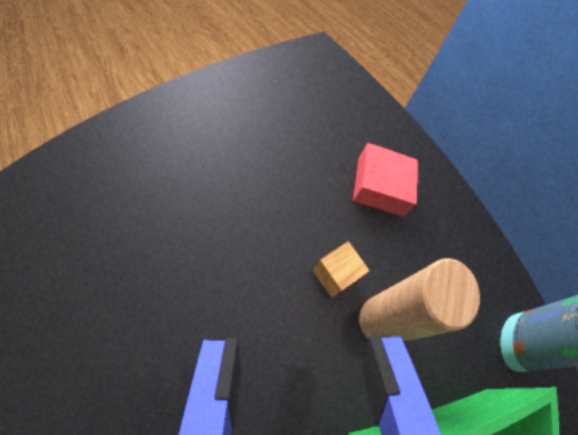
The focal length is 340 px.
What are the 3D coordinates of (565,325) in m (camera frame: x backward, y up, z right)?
(-0.169, -0.068, 0.189)

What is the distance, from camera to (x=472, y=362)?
221 mm

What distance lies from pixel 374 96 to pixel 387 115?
1.00 inches

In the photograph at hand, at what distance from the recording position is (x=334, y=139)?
0.28 m

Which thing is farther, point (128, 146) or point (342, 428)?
point (128, 146)

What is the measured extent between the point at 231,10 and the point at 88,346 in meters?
2.14

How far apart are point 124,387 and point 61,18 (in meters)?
2.54

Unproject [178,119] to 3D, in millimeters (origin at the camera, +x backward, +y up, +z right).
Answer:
(-272, 85, -94)

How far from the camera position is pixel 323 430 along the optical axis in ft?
0.62

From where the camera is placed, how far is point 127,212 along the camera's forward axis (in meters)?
0.23

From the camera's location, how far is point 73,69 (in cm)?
146.8

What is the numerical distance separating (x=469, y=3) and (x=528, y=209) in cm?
40.4

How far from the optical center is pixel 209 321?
20.8cm

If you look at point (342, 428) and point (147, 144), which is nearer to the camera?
point (342, 428)

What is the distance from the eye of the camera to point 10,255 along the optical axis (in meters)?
0.20

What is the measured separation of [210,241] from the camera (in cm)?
23.1
